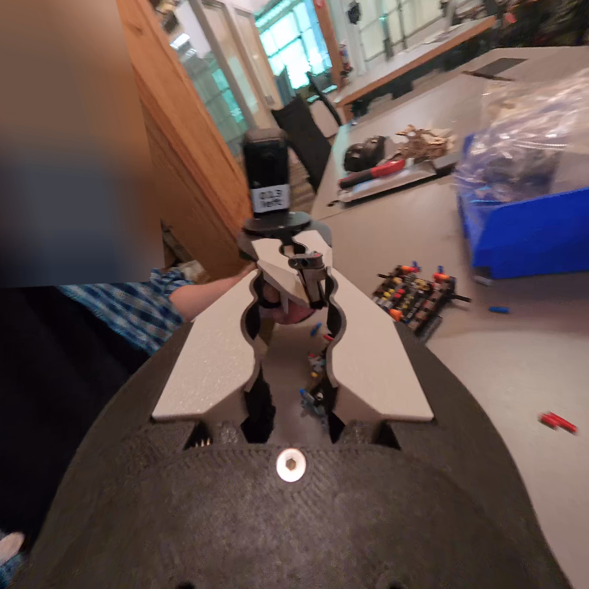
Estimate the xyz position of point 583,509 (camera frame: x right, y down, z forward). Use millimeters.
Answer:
(177, 132, 151)

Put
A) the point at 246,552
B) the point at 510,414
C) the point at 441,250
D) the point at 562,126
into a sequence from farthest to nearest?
1. the point at 441,250
2. the point at 562,126
3. the point at 510,414
4. the point at 246,552

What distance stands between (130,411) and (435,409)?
0.256 ft

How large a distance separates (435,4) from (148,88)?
7.783 meters

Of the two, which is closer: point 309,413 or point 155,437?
point 155,437

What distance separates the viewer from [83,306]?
270mm

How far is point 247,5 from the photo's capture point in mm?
4413

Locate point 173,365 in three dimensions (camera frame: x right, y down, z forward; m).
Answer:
(-0.037, 0.021, 0.075)

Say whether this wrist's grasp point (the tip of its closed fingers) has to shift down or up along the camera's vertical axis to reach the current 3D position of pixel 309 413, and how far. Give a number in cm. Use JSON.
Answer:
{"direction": "down", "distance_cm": 14.6}

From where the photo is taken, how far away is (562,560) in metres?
0.142

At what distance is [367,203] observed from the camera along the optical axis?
575mm

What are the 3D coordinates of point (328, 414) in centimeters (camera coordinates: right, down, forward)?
(3.5, 12.4, 25.5)

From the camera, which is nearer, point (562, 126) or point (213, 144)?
point (562, 126)

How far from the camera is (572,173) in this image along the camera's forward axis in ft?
0.806

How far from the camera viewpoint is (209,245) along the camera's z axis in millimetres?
626

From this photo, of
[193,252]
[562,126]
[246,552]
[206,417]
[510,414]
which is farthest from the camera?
[193,252]

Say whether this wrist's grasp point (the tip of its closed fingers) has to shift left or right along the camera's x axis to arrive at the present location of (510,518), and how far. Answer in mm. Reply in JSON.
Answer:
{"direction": "right", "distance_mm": 40}

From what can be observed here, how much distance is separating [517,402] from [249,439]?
25.2cm

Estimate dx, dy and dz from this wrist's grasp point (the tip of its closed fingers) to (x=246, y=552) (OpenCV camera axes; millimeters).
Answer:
(-8, 56, -113)

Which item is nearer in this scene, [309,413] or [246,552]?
[246,552]

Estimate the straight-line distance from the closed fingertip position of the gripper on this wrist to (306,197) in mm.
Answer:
3337

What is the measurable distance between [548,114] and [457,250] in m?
0.162

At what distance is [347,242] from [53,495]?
1.615 feet

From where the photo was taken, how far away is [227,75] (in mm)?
3558

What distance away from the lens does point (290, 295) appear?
0.176 meters

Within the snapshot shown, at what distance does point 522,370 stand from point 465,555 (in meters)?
0.247

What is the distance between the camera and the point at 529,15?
9.186 ft
